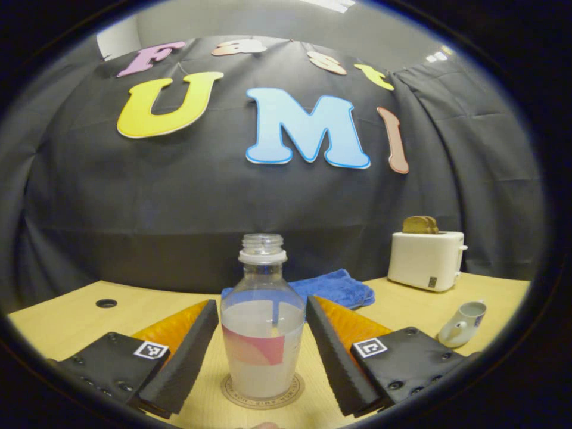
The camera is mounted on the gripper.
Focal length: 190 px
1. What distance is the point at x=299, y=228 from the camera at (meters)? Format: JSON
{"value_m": 0.494}
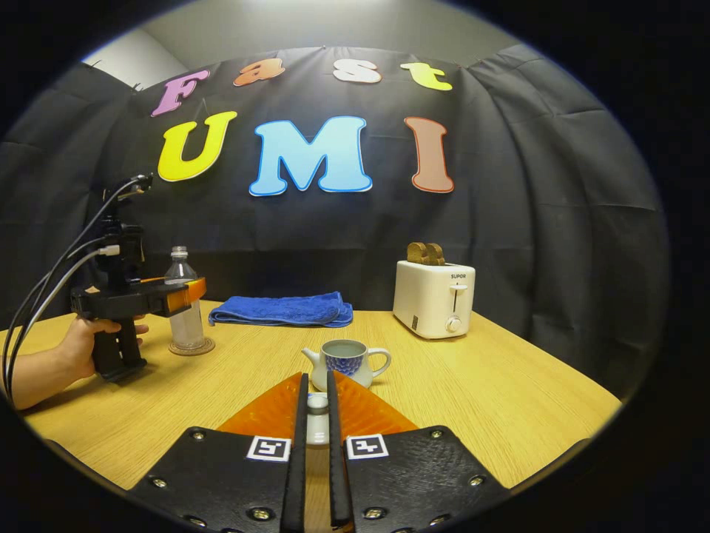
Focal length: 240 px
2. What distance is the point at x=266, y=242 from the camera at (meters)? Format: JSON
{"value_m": 0.636}
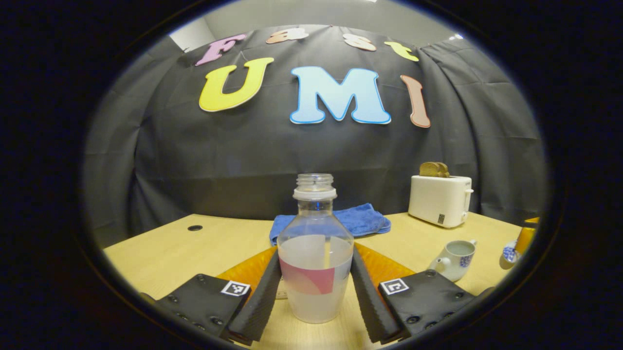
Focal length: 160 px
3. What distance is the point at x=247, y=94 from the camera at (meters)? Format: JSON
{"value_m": 0.497}
